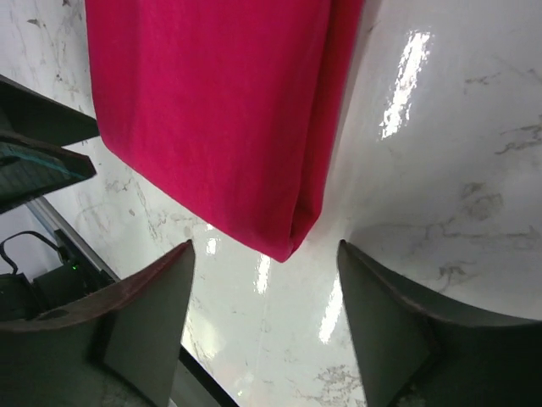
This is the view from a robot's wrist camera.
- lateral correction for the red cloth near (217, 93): Left.
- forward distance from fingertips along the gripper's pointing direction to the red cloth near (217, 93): 44 mm.
